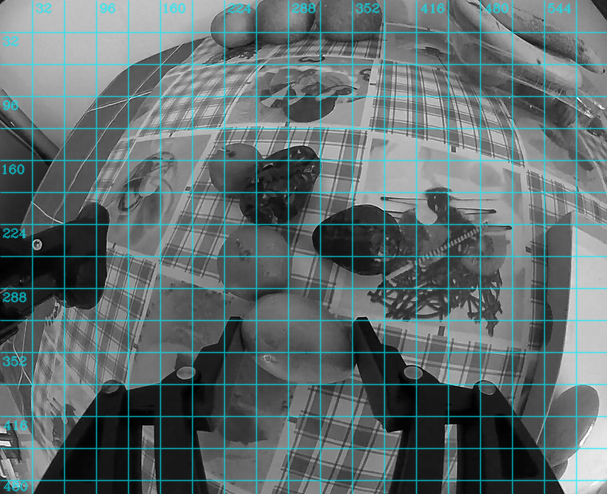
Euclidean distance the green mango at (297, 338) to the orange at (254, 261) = 1.6 in.
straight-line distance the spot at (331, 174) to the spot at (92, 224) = 5.6 in.
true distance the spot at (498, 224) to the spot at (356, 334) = 4.6 in.
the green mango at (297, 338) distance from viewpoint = 3.9 in.
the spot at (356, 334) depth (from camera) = 4.2 in.
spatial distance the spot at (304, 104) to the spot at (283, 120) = 0.9 in.
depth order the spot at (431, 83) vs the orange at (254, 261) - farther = The spot at (431, 83).
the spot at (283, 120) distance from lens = 7.4 in.
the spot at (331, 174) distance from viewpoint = 6.4 in.
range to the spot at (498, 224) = 5.1 in.
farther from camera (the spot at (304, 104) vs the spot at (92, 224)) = The spot at (304, 104).
